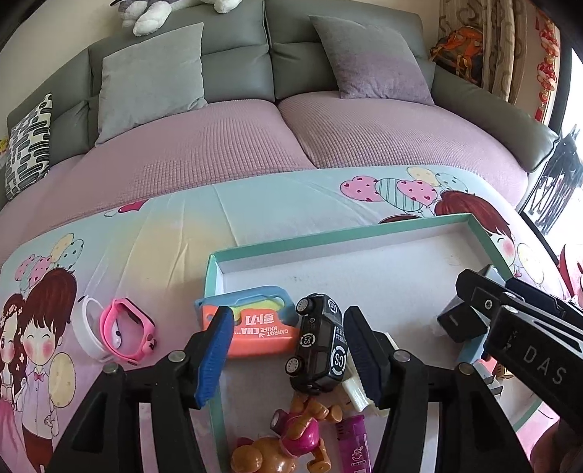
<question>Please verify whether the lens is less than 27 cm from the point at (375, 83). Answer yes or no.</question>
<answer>no</answer>
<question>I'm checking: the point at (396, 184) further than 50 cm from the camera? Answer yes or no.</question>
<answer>no</answer>
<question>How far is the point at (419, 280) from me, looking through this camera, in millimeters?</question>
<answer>195 mm</answer>
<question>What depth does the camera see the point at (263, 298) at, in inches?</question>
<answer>6.4 in</answer>
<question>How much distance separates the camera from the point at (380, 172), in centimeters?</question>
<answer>32.3 cm</answer>
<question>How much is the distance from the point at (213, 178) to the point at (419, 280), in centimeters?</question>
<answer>31.1 cm</answer>
